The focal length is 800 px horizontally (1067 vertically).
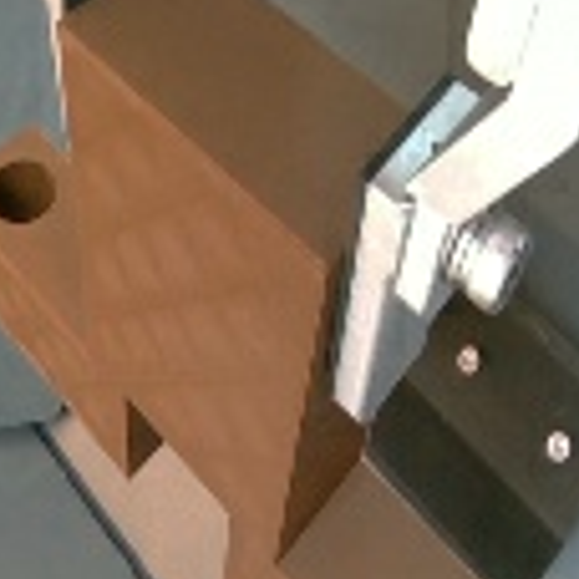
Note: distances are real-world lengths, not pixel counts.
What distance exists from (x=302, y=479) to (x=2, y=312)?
0.105 metres

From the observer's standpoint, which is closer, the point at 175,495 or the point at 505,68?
the point at 505,68

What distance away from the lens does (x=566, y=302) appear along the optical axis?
389mm

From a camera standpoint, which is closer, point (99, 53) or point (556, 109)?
point (556, 109)

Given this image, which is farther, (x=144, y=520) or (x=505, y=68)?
(x=144, y=520)

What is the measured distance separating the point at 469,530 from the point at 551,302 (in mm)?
90

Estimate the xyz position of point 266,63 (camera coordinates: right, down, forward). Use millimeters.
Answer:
(-4, -28, 136)

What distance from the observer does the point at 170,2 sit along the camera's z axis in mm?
141

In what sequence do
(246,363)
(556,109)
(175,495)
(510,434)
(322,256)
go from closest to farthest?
(556,109)
(322,256)
(246,363)
(510,434)
(175,495)

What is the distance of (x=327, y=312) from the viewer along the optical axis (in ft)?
0.393

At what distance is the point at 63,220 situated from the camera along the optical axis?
0.681 feet

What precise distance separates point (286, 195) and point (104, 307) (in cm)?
6.2

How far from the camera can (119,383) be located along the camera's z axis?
17.6 centimetres

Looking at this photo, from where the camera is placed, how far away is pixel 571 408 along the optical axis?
368mm

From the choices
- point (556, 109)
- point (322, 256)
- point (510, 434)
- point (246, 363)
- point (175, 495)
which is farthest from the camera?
point (175, 495)

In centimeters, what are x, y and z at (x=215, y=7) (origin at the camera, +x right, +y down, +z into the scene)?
(-1.3, -3.7, 14.2)

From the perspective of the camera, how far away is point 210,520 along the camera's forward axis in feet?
1.493

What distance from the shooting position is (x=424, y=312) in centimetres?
11.0

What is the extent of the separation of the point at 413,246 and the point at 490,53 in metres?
0.020

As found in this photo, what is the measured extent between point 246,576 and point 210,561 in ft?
0.974

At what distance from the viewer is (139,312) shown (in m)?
0.155

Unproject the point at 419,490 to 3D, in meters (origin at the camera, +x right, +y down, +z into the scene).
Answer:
(0.062, 0.073, 0.388)

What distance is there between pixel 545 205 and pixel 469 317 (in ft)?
0.177
